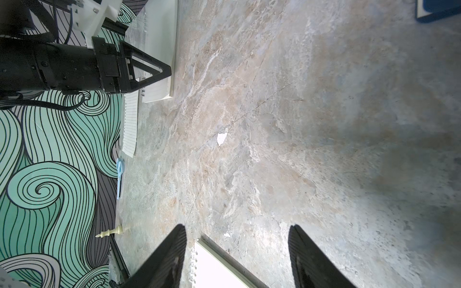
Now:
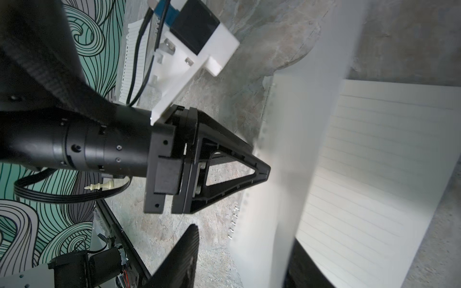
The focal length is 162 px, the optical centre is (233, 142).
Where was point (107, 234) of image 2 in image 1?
[118, 279]
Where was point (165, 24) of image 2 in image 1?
moved
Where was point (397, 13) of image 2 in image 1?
[306, 78]
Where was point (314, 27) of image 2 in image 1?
[247, 90]
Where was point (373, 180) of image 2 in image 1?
hidden
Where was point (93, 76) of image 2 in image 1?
[101, 131]
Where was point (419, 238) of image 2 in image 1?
out of view
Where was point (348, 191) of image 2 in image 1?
hidden
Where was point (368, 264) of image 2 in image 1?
out of view
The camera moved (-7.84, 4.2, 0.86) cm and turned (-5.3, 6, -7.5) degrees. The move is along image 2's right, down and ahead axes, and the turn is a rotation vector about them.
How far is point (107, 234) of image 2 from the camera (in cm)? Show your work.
Match in image 1: (118, 279)
Lens distortion: small, but non-square pixels can throw off triangulation
Estimated depth ~ 49.2 cm
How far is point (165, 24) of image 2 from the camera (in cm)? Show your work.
Match in image 1: it moved, so can't triangulate
Estimated depth ~ 12.5 cm
